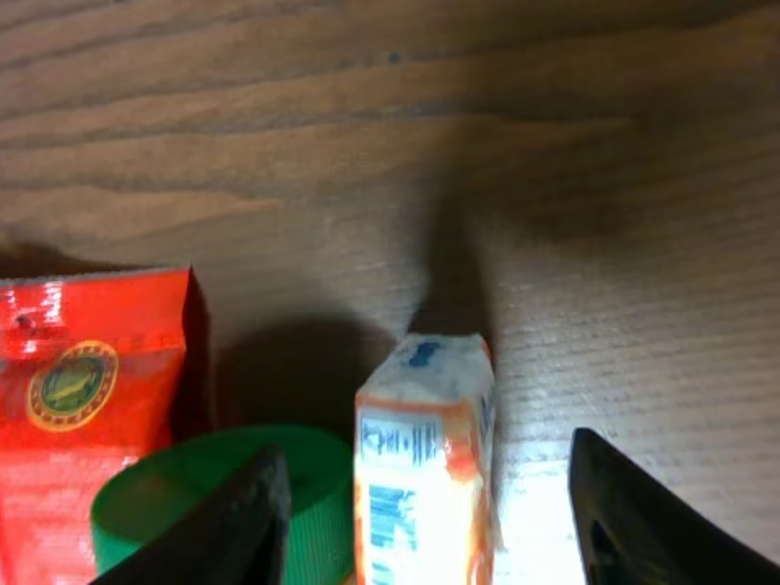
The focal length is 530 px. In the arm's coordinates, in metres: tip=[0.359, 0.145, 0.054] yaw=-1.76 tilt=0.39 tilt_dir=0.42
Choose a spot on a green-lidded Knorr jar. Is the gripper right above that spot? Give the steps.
Green-lidded Knorr jar: pixel (145, 501)
Spot straight below the gripper: (428, 457)
Error right in the image ≈ -0.071 m
Error up in the image ≈ -0.021 m
Image right, in the arm's axes = (cos(yaw), sin(yaw)) = (cos(-1.76), sin(-1.76)) = (-0.188, -0.982)
Image up, in the arm's axes = (-sin(yaw), cos(yaw)) = (0.982, -0.188)
Move = error right × image right + error up × image up = -0.071 × (-0.188, -0.982) + (-0.021) × (0.982, -0.188) = (-0.007, 0.074) m
Target = tip + move = (0.359, 0.145) + (-0.007, 0.074) = (0.352, 0.219) m
Distance to move = √((-0.007)² + 0.074²) = 0.074 m
Lined up (within 0.02 m)? 0.074 ≥ 0.02, so no
